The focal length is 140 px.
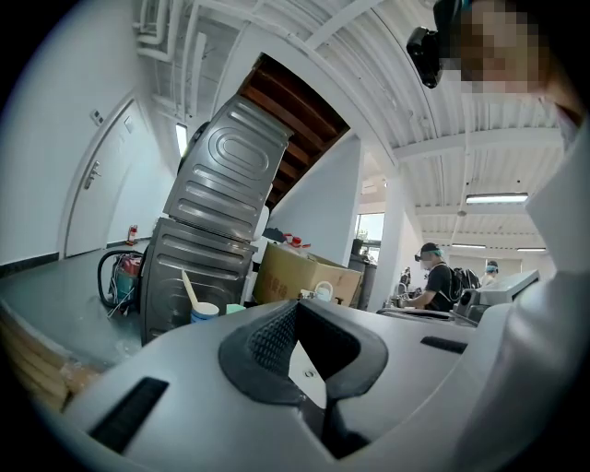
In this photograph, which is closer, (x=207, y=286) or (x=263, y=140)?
(x=207, y=286)

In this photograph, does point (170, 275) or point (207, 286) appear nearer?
point (170, 275)

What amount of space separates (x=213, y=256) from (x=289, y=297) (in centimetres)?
45.7

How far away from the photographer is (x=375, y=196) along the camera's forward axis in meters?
3.526

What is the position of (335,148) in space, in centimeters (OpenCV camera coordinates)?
(54.3, -116.2, 170.6)

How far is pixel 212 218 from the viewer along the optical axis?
0.625 meters

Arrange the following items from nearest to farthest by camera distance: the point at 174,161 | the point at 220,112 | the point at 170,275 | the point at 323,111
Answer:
1. the point at 170,275
2. the point at 220,112
3. the point at 323,111
4. the point at 174,161

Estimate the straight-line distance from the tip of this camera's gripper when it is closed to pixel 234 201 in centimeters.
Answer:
70.0

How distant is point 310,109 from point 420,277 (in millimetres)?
6295

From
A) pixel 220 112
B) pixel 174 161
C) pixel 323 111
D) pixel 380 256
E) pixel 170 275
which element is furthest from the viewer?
pixel 174 161

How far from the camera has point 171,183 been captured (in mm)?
2960

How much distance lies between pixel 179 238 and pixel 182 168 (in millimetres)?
337

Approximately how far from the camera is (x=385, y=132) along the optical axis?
1.395 m

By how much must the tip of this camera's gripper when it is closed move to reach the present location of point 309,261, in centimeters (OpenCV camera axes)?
(6.3, 9.5, 60.5)

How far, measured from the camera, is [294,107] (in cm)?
125.3

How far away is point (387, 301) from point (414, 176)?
2198 mm

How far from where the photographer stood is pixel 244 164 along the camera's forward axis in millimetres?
703

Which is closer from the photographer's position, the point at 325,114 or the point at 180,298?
the point at 180,298

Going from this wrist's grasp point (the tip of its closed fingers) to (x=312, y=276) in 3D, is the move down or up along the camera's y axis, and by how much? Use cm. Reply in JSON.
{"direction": "down", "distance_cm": 16.3}

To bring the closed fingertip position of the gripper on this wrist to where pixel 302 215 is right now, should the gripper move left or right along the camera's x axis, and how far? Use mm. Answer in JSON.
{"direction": "right", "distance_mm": 89}

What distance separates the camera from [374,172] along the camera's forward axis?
8.606 ft

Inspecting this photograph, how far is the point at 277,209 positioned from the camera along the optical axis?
8.231 ft

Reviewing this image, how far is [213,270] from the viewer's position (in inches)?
24.99

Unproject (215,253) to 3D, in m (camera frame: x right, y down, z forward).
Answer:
(-0.404, 0.105, 0.638)

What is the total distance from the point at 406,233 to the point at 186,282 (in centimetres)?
491.5

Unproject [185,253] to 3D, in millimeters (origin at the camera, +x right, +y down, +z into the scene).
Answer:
(-519, 95, 554)

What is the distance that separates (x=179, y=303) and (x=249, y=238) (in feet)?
1.655
